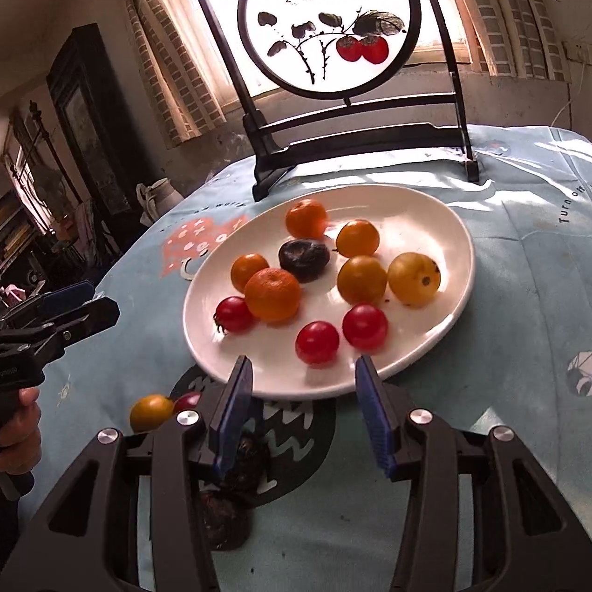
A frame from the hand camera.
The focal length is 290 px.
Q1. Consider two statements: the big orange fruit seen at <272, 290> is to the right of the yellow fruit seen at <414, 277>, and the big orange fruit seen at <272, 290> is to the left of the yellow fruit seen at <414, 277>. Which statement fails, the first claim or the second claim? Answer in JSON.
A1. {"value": "the first claim"}

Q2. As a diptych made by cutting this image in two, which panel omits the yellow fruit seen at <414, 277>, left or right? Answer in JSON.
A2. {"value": "left"}

